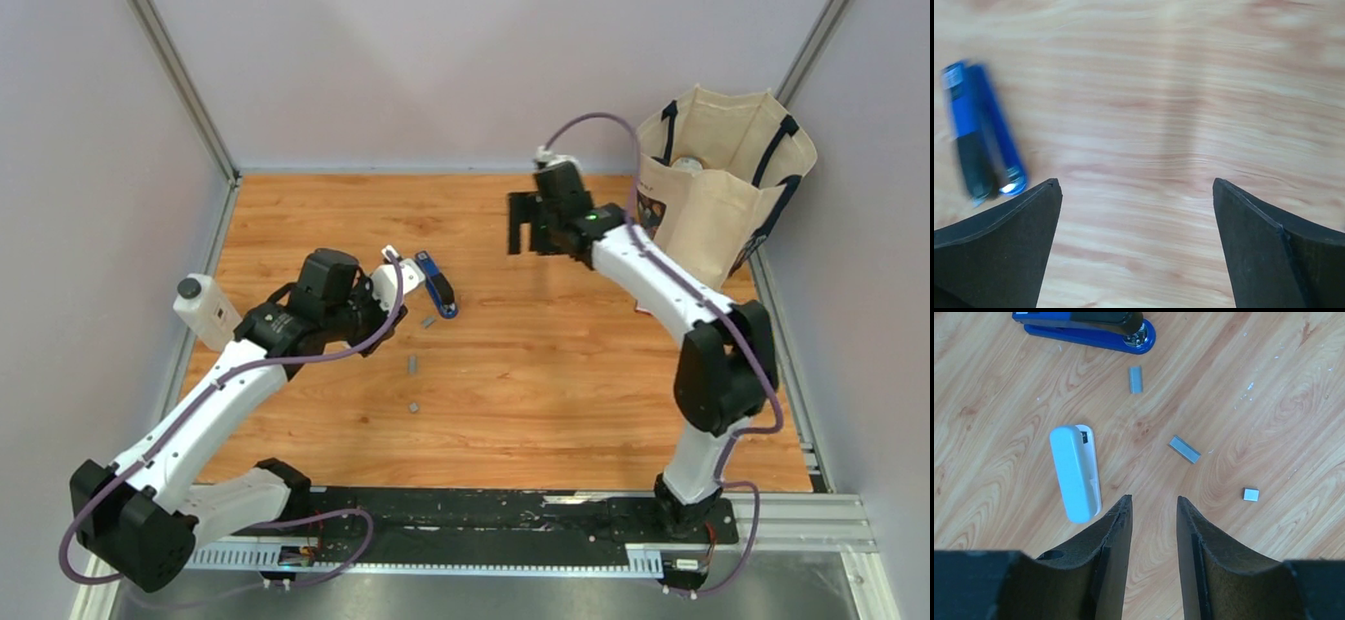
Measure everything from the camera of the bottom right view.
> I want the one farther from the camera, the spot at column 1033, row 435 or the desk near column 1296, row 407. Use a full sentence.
When the spot at column 1033, row 435 and the desk near column 1296, row 407 are compared by camera distance, the farther is the spot at column 1033, row 435.
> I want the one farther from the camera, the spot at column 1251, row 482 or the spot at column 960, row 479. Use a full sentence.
When the spot at column 1251, row 482 and the spot at column 960, row 479 are compared by camera distance, the farther is the spot at column 960, row 479.
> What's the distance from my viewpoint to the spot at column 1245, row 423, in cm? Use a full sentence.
Looking through the camera, the spot at column 1245, row 423 is about 28.9 cm away.
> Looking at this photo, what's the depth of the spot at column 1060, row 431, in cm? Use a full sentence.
The camera is separated from the spot at column 1060, row 431 by 27.6 cm.
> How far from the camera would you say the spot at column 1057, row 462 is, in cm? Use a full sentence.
Looking through the camera, the spot at column 1057, row 462 is about 28.5 cm away.
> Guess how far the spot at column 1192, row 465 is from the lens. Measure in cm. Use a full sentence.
Measured from the camera, the spot at column 1192, row 465 is 30.5 cm away.
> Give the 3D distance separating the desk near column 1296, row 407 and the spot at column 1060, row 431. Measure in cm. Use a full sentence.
The distance of the desk near column 1296, row 407 from the spot at column 1060, row 431 is about 24.1 cm.
